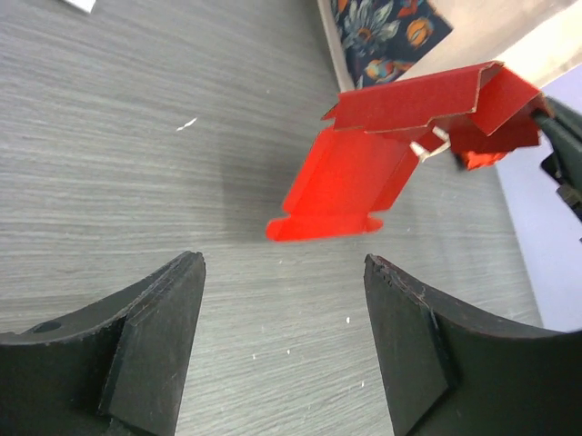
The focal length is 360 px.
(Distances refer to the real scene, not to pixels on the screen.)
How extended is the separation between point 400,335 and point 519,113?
18.6 centimetres

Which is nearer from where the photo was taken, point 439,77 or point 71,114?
point 439,77

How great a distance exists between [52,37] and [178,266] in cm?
24.0

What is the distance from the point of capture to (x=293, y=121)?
392 mm

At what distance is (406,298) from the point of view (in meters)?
0.099

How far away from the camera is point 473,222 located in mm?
595

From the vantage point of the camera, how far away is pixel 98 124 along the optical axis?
10.25 inches

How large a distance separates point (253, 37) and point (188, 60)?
0.099 metres

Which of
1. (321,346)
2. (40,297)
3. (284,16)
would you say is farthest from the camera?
(284,16)

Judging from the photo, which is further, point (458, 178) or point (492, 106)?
point (458, 178)

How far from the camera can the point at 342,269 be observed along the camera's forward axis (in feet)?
1.221

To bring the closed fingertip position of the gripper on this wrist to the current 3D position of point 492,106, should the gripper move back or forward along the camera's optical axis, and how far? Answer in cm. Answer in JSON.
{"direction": "forward", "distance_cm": 2.4}

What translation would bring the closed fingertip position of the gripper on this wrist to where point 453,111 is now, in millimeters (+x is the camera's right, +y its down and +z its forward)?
(77, -68, 12)

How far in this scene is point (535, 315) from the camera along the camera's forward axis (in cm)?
64.3

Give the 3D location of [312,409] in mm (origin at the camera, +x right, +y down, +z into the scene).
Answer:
(17, 161, 302)

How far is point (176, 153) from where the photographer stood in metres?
0.293

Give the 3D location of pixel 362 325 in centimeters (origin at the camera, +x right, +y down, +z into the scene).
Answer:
(7.3, 10.9, 36.7)

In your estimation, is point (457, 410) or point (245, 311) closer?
point (457, 410)

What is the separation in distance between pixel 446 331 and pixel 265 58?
15.09 inches

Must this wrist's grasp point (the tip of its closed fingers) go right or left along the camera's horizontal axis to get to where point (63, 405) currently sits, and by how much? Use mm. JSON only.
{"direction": "left", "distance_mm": 36}

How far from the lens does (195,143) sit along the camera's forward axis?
12.09 inches

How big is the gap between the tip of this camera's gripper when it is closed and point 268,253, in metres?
0.173

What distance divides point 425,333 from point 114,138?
0.259 metres

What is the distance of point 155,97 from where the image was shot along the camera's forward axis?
0.970ft

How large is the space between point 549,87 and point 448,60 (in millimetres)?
498

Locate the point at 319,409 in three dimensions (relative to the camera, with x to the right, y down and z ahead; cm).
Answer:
(2.4, 16.3, 30.6)

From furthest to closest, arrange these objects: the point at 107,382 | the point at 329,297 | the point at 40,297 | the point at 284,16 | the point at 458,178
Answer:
1. the point at 458,178
2. the point at 284,16
3. the point at 329,297
4. the point at 40,297
5. the point at 107,382
